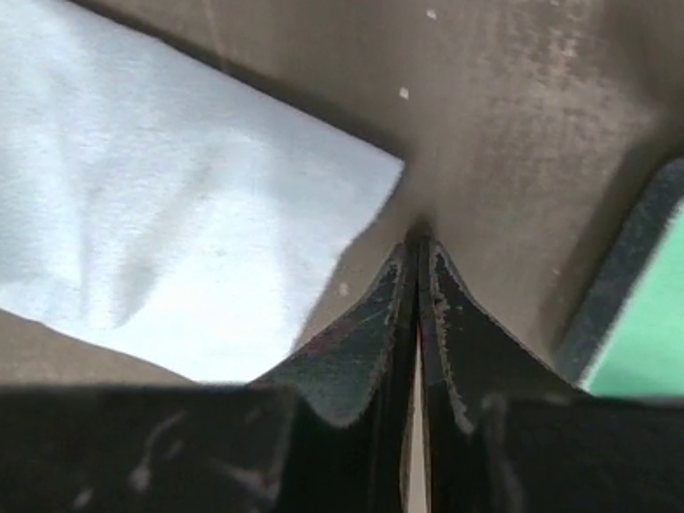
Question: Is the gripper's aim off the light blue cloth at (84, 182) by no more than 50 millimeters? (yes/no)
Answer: no

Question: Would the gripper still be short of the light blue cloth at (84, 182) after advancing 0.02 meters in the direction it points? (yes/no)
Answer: no

